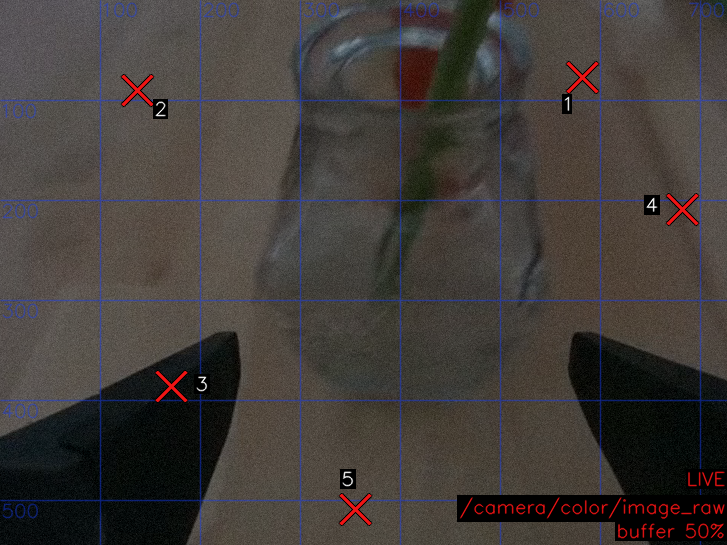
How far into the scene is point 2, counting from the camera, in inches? Approximately 12.9 in
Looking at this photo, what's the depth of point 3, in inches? Approximately 3.1 in
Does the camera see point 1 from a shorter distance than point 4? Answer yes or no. No
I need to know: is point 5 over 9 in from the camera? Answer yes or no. No
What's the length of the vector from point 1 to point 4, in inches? Approximately 4.5 in
